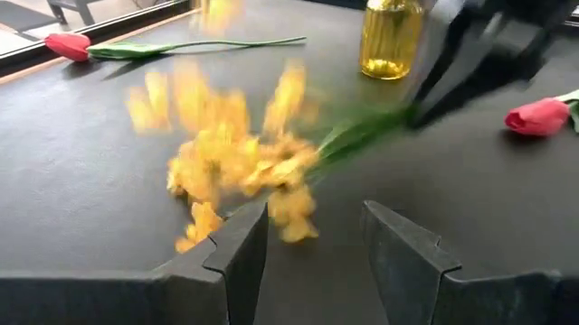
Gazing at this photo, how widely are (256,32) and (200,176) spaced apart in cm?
33.6

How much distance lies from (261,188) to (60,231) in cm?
13.3

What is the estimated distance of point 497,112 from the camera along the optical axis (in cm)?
28.9

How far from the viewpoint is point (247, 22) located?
0.499m

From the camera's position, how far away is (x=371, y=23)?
1.023ft

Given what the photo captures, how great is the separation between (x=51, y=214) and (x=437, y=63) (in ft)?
0.919

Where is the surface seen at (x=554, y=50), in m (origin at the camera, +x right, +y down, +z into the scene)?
(0.360, -0.158, 0.399)

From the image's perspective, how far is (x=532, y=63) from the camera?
164 millimetres

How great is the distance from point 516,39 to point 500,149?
0.118 meters

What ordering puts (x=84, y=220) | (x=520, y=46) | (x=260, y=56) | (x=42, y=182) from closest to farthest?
(x=520, y=46) < (x=84, y=220) < (x=42, y=182) < (x=260, y=56)

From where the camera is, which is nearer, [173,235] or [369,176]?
[173,235]

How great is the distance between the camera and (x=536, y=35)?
0.160 metres

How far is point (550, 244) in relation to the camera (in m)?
0.180

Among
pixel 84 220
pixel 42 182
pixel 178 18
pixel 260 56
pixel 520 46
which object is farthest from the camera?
pixel 178 18

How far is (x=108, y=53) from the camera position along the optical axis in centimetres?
38.5

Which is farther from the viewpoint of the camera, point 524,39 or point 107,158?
point 107,158

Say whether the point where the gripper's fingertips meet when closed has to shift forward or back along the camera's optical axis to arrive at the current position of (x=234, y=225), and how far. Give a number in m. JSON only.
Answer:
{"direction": "back", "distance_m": 0.028}

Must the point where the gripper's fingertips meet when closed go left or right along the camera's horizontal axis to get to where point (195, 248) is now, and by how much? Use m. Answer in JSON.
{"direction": "left", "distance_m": 0.032}

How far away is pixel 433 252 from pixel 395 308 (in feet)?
0.077

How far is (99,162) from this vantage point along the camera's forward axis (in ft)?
0.784

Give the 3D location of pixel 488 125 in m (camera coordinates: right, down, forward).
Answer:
(0.185, -0.037, 0.273)

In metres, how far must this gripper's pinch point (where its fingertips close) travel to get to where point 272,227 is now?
0.088

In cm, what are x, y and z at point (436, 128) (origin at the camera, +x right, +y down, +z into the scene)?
(13.4, -3.4, 26.9)

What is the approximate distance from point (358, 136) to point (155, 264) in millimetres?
184

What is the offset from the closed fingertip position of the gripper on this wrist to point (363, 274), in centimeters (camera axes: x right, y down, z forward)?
(3.1, 4.4, 5.8)

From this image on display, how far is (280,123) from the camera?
276 millimetres

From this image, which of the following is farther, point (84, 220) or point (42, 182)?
point (42, 182)
